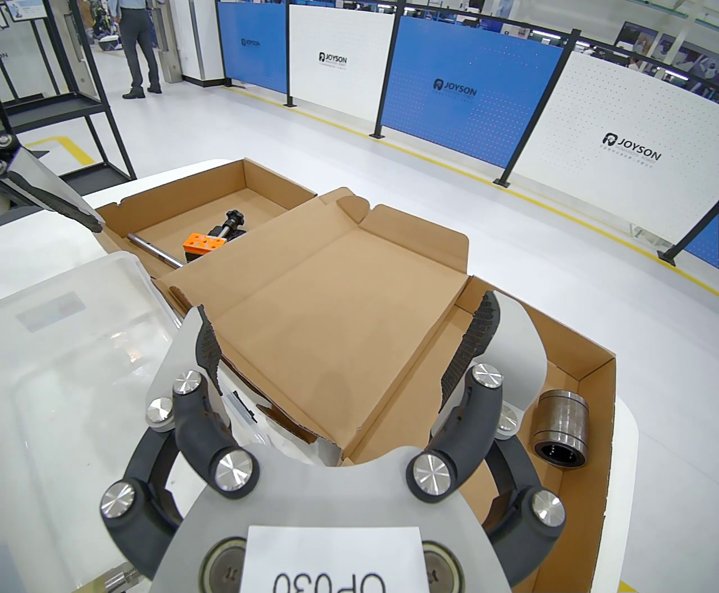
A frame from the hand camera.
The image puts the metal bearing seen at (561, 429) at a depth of 10.7 in.
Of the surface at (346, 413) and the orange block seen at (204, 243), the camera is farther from the orange block seen at (204, 243).
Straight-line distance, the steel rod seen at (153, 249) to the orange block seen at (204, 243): 4.3 in.
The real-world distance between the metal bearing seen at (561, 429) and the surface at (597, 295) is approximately 71.8 in.
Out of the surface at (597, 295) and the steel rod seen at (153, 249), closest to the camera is the steel rod seen at (153, 249).
